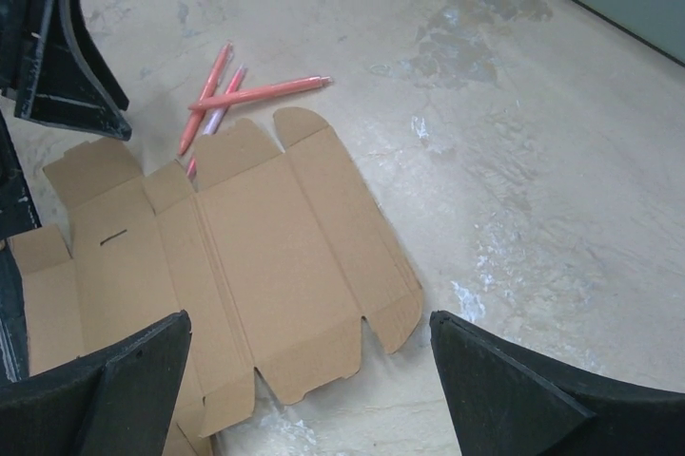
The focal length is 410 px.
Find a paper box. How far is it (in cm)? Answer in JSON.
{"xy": [267, 252], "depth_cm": 35.3}
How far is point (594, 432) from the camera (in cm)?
6.1
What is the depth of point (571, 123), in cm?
33.4
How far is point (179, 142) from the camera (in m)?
0.427
